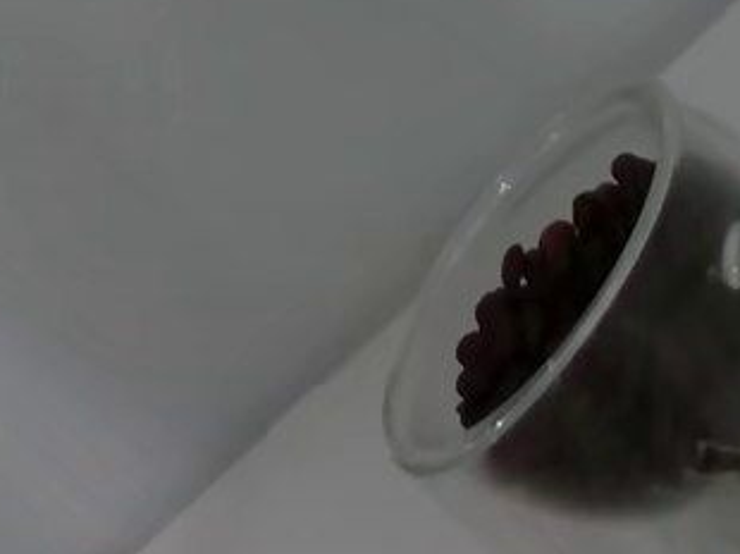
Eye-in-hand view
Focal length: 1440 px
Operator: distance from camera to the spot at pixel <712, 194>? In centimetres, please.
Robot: Around 25.0 cm.
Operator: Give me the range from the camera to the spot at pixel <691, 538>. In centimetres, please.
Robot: Around 27.8 cm.
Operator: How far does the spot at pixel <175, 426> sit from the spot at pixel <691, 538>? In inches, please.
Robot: Around 15.9 in.
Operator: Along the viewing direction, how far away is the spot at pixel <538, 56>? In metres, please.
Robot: Around 0.503 m.
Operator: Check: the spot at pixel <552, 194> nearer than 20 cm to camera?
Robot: No.
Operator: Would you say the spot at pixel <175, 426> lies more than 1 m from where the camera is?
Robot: No.
